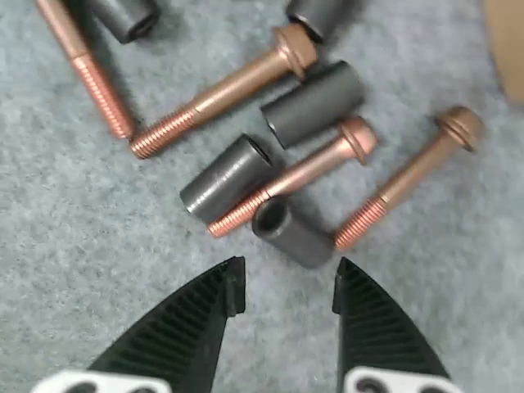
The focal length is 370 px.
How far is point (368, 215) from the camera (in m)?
0.158
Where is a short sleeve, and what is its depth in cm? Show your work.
Position in the image: (282, 232)
Opposite edges: (280, 251), (307, 216)
Size in the image = √((307 − 280)² + (251 − 216)²) = 44 px
True size ≈ 1.8 cm
Depth = focal length × true size / size in the image = 370 × 1.8 / 44 = 15.1 cm
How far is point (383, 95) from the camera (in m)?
0.148
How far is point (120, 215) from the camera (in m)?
0.151
